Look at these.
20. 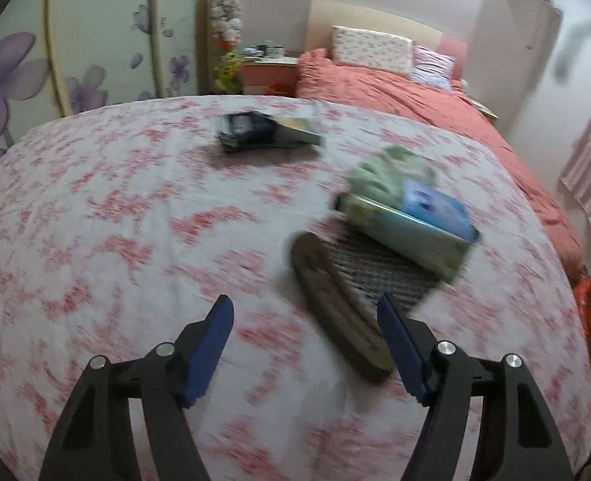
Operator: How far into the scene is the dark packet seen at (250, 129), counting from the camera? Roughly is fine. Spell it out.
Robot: twenty-four centimetres
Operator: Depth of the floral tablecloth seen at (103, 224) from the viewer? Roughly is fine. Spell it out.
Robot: eighteen centimetres
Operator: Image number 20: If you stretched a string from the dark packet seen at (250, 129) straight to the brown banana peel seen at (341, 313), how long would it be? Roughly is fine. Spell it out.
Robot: twenty centimetres
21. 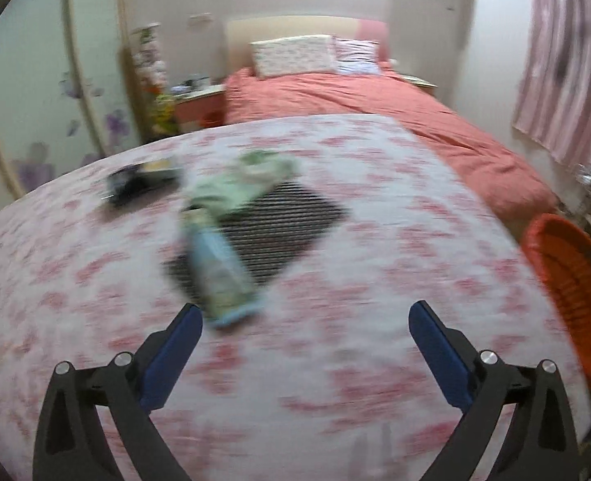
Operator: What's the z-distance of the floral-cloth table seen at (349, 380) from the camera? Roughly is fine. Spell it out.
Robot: fourteen centimetres
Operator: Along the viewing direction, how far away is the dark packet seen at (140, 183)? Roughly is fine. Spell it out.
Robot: twenty-six centimetres
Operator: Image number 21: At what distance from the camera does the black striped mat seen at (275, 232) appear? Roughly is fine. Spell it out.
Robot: twenty-two centimetres
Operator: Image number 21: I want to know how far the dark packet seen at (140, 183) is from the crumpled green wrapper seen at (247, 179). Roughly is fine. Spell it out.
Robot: fourteen centimetres
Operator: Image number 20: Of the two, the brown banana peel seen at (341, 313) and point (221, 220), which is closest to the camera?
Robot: the brown banana peel seen at (341, 313)
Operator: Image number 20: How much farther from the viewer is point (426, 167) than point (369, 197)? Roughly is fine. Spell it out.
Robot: five centimetres
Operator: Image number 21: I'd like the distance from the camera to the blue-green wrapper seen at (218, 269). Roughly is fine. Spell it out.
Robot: seventeen centimetres
